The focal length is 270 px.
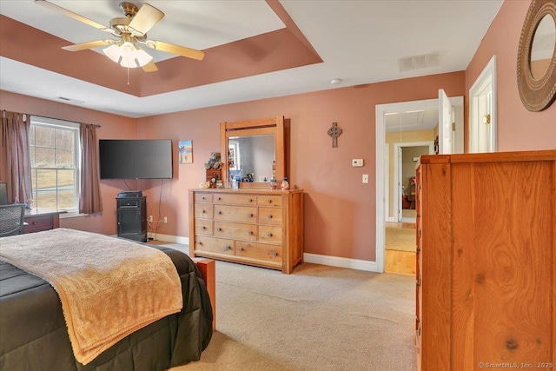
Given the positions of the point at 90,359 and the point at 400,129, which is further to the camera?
the point at 400,129

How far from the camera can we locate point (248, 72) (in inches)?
121

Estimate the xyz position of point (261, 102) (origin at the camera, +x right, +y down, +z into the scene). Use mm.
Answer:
(-239, -1228, 4008)

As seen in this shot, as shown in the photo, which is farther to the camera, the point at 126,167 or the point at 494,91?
the point at 126,167

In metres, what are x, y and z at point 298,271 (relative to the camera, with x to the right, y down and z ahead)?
(0.26, 1.10, 3.43)

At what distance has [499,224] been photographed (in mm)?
1033

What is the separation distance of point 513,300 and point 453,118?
2460mm

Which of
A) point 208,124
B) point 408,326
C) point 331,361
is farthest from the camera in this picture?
point 208,124

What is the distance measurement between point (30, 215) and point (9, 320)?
3109mm

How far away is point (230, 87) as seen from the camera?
11.4 feet

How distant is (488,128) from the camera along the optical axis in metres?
2.43

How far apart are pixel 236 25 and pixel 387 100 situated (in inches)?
76.6

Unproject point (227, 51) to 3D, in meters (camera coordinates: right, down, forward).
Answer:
(-0.58, -1.52, 3.05)

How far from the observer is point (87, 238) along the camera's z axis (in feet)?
6.53

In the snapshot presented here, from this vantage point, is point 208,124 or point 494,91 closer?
point 494,91

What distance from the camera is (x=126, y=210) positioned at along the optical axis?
449 cm

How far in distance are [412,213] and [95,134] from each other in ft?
27.8

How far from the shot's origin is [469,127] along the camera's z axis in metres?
2.78

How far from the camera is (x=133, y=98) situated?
3.94 m

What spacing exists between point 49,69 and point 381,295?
4.19m

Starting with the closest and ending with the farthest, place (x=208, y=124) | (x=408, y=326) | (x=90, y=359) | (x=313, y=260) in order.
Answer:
(x=90, y=359) → (x=408, y=326) → (x=313, y=260) → (x=208, y=124)

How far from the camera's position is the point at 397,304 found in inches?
99.9

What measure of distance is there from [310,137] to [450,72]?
5.74 ft
